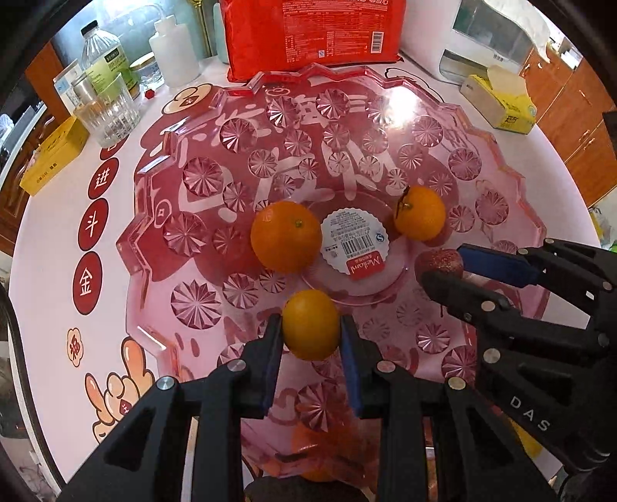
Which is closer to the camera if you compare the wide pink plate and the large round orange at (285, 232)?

The large round orange.

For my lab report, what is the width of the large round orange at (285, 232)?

~4.2 cm.

